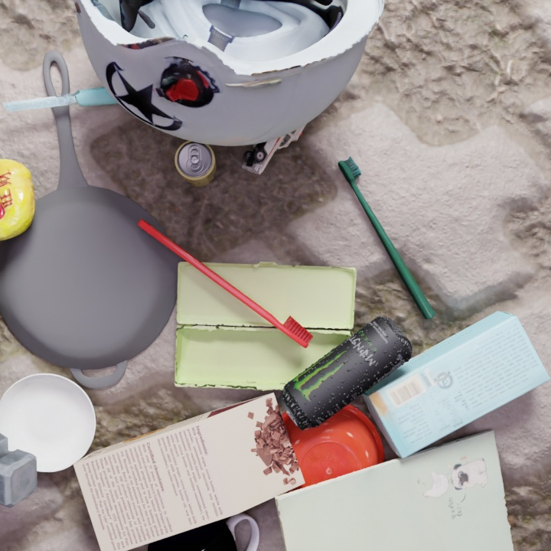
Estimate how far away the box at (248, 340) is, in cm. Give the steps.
Edge pixels: (176, 325), (354, 325)
True size ≈ 18.6 cm
Apparent size = 354 - 176 = 178 px
Focal length ≈ 700 px
Depth = focal length × true size / apparent size = 700 × 18.6 / 178 = 73.1 cm
